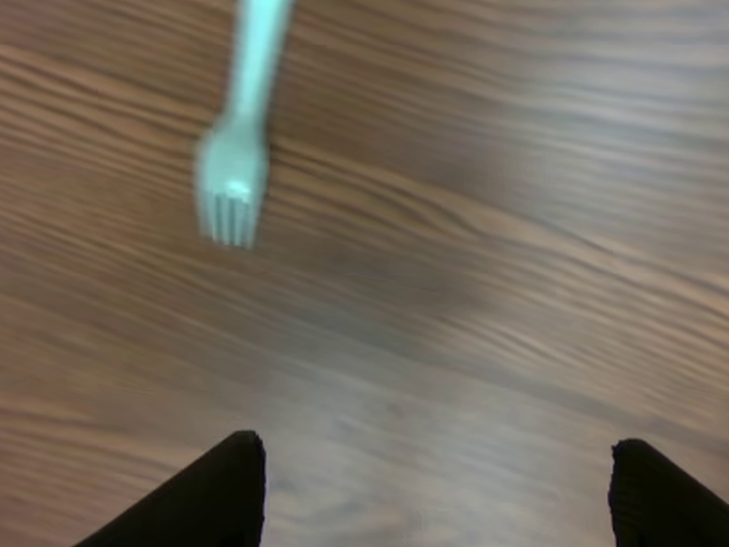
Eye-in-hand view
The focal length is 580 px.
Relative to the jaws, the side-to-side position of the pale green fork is 3.4 inches to the left.
